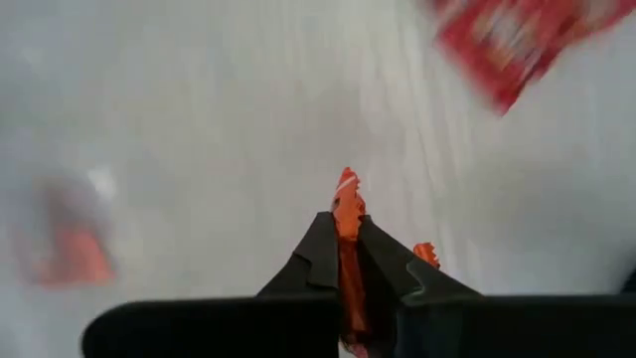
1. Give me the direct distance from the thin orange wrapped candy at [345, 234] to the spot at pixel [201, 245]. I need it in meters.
approximately 0.22 meters
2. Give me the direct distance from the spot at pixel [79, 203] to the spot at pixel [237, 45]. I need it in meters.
approximately 0.20 meters
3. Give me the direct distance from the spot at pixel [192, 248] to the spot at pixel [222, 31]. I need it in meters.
approximately 0.18 meters
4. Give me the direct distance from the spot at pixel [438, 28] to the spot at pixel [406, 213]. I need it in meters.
approximately 0.14 meters
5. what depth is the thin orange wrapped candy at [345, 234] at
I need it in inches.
approximately 4 inches
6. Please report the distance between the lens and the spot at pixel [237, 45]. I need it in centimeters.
approximately 24 centimeters
